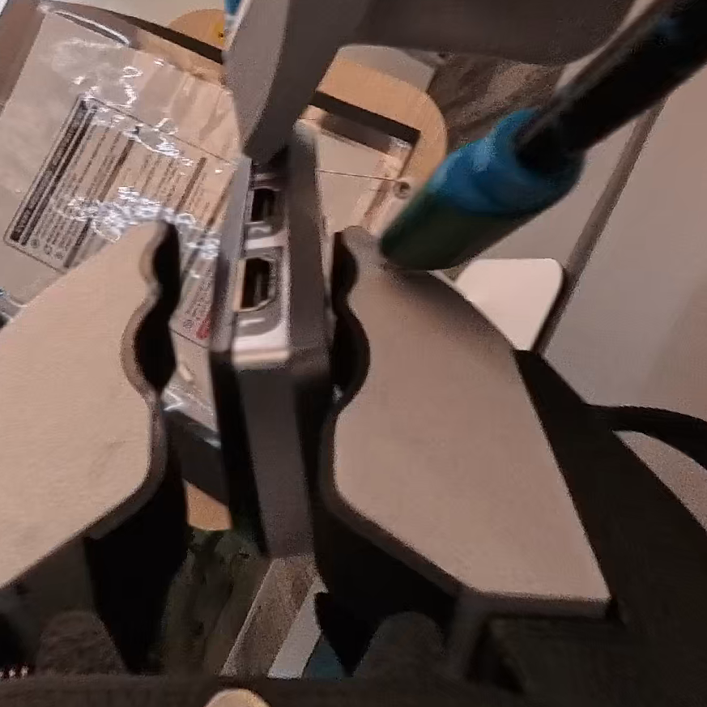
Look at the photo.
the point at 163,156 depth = 45.0 centimetres
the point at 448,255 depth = 9.8 centimetres
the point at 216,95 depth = 44.7 centimetres
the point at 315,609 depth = 59.0 centimetres
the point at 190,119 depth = 44.8 centimetres
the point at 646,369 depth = 38.3 centimetres
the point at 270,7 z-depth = 9.6 centimetres
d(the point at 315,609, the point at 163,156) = 39.9 centimetres
